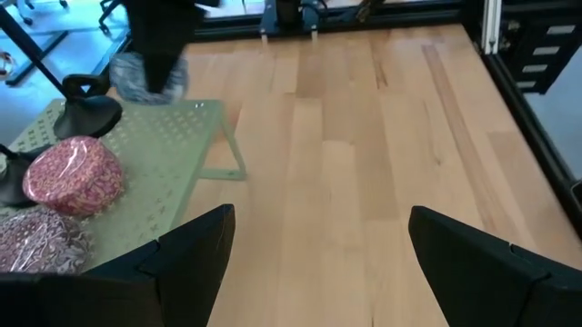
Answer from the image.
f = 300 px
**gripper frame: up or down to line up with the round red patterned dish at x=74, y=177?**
down

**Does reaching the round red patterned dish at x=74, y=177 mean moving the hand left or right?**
left

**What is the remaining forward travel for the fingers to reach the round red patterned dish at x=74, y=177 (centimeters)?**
approx. 10.6cm

